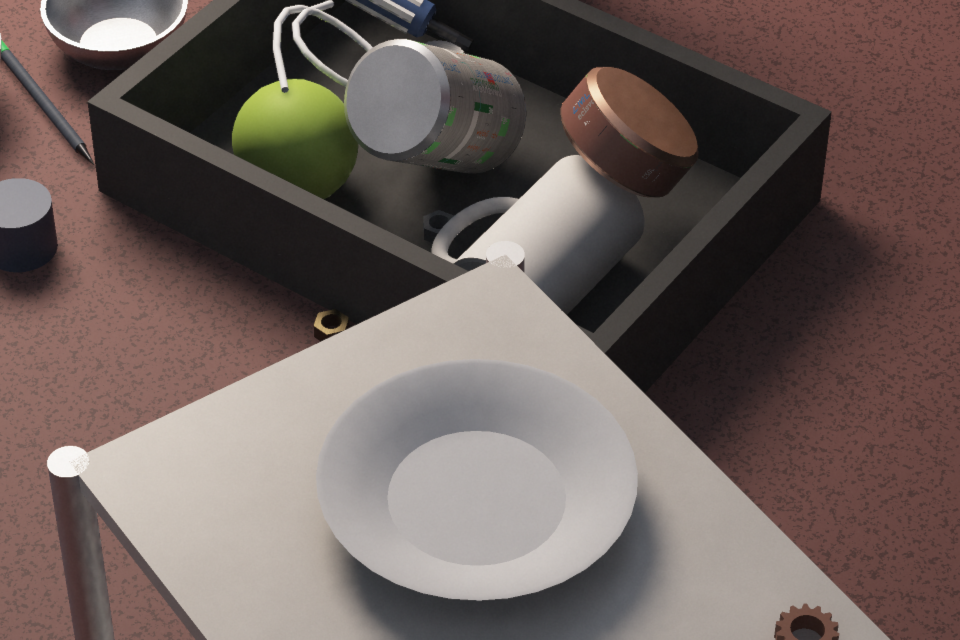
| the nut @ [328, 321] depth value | 167 centimeters. |
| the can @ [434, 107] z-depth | 165 centimeters. |
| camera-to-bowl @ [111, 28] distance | 186 centimeters. |
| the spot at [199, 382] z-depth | 164 centimeters. |
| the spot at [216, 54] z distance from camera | 178 centimeters. |
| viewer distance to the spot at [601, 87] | 165 centimeters. |
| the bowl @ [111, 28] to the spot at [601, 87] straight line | 39 centimeters. |
